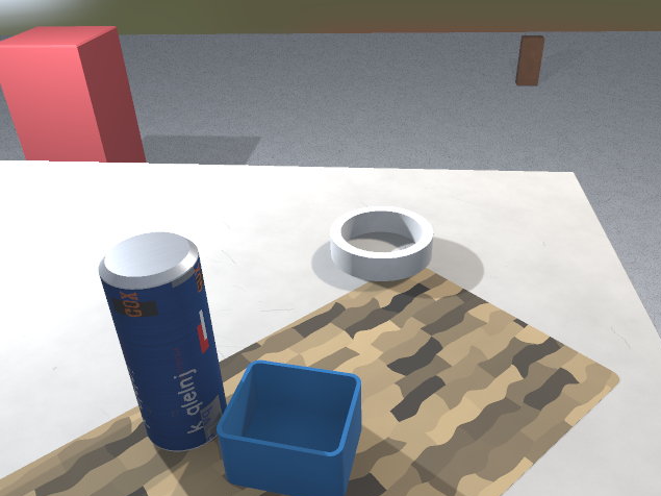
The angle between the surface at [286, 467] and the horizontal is 90°.
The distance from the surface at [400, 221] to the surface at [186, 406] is 0.30m.
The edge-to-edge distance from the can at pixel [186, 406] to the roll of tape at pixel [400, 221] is 0.17m.
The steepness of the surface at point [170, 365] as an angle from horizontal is 90°.
